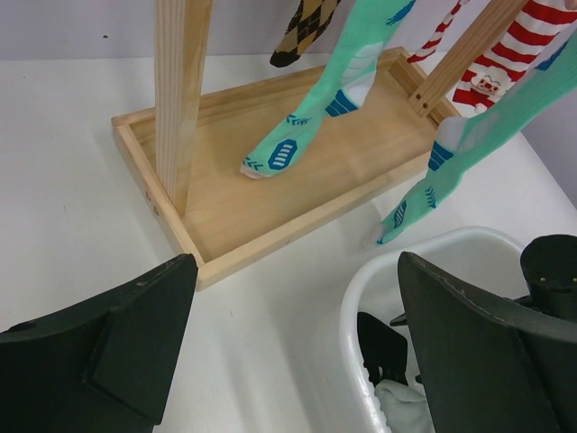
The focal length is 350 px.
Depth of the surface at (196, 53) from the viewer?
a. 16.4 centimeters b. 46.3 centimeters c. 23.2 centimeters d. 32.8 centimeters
c
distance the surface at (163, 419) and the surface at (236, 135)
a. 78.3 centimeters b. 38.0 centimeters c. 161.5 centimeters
b
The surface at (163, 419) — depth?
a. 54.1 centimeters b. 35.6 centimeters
b
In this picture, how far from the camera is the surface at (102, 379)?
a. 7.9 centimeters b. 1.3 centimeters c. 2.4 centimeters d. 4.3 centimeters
a
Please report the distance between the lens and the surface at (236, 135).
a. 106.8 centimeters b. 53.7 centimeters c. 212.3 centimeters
b
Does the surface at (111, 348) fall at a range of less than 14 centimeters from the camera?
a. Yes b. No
a
